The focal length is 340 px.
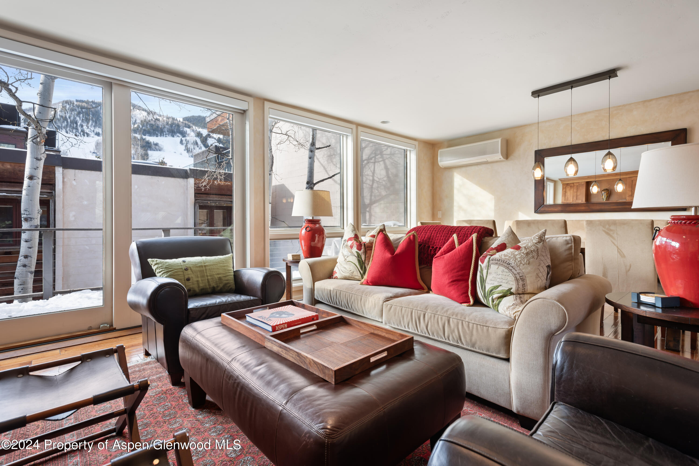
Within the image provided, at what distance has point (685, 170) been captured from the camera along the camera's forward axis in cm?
139

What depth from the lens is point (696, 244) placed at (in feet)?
4.56

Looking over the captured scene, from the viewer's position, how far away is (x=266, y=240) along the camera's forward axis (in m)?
3.87

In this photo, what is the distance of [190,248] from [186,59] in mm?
1658

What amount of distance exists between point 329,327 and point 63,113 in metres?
2.94

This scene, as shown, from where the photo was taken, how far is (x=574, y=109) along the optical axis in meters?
4.21

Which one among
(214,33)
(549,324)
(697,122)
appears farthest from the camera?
(697,122)

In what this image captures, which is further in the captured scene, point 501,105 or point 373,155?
point 373,155

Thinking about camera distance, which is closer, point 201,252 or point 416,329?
point 416,329

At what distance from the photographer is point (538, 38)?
263 cm

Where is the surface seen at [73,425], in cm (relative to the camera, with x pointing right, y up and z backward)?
(-92, -64, -113)

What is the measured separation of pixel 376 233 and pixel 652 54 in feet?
9.13

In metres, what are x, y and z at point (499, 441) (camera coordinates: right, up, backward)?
(0.26, -0.36, -0.59)

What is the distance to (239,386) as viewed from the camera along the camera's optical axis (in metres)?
1.20

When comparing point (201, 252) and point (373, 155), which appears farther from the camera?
point (373, 155)

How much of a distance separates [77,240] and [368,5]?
9.74ft

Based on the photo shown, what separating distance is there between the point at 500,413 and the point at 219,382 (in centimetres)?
134

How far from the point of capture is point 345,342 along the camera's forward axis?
1421mm

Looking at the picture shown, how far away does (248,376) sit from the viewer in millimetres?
1204

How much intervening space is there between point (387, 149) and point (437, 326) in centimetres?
409

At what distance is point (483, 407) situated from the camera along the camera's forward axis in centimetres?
172

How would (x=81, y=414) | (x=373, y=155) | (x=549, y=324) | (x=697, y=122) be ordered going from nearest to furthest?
(x=549, y=324), (x=81, y=414), (x=697, y=122), (x=373, y=155)

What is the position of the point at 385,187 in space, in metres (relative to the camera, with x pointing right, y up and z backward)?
(0.58, 0.74, -5.50)
